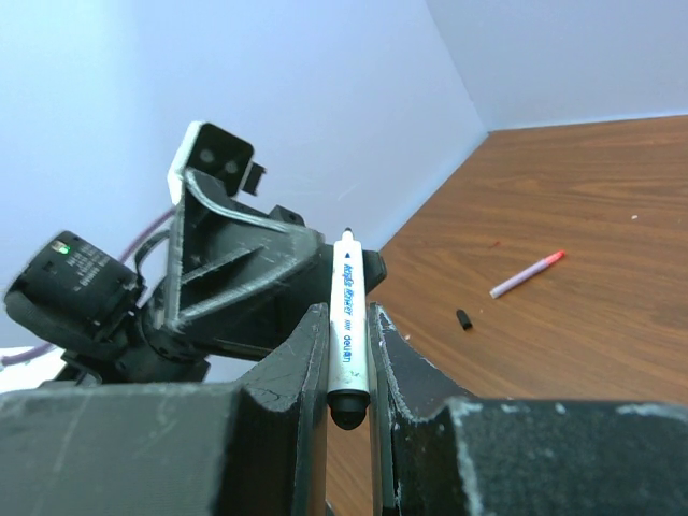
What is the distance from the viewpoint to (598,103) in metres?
0.68

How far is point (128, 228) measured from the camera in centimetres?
62.1

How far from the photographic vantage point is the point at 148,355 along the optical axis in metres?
0.27

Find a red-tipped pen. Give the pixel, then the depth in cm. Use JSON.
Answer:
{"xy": [528, 274], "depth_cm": 53.6}

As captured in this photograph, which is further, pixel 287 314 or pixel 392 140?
pixel 392 140

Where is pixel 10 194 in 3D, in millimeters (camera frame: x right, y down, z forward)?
(-446, -92, 543)

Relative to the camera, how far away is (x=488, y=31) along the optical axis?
2.392ft

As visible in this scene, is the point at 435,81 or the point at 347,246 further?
the point at 435,81

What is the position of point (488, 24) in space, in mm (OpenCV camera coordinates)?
(234, -413, 718)

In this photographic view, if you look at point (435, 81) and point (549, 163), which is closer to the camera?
point (549, 163)

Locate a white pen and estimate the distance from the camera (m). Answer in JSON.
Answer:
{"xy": [349, 282], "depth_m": 0.163}

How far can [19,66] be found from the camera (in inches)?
20.53

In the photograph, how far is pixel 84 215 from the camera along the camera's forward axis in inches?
23.22

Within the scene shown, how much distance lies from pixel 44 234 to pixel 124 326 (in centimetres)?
40.4

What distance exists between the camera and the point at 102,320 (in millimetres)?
262

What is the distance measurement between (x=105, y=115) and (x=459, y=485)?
682 millimetres

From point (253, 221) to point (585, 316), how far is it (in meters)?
0.40

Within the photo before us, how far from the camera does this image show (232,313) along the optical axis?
0.19 meters

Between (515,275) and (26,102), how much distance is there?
669 mm
